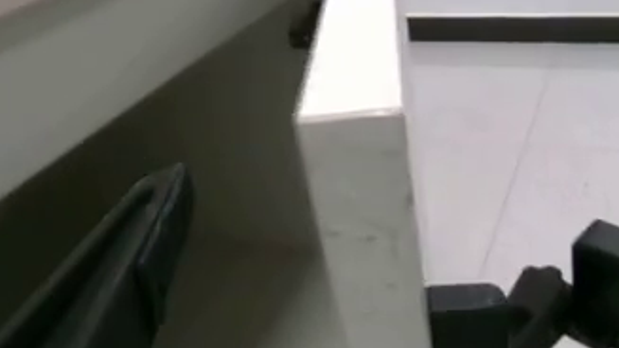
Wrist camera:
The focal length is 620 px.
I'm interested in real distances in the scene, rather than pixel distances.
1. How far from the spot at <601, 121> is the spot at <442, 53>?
Approx. 52.4 cm
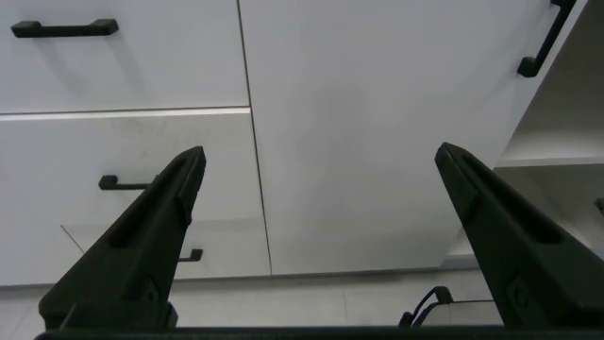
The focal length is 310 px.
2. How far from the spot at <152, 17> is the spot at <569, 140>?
Approx. 72.8 cm
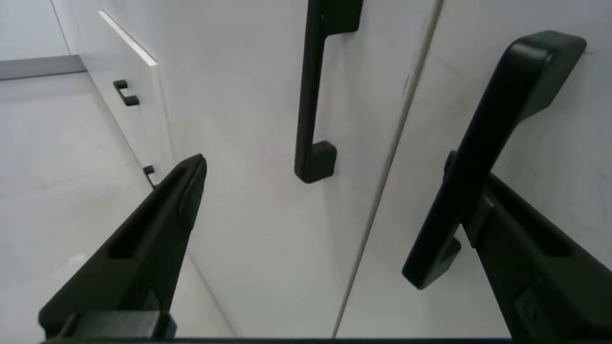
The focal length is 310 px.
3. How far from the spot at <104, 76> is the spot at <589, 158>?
Approx. 111.6 cm
